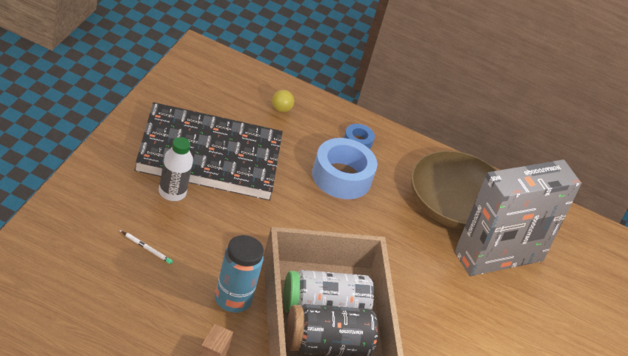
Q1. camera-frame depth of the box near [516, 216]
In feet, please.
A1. around 7.4 ft

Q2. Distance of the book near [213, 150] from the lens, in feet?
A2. around 7.9 ft

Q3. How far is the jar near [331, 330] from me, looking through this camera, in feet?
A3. around 6.8 ft

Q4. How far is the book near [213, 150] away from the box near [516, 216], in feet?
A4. around 1.9 ft

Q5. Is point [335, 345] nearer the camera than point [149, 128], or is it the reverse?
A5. point [335, 345]

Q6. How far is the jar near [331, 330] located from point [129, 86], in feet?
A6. around 5.9 ft

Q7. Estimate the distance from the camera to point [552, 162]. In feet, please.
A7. around 7.5 ft

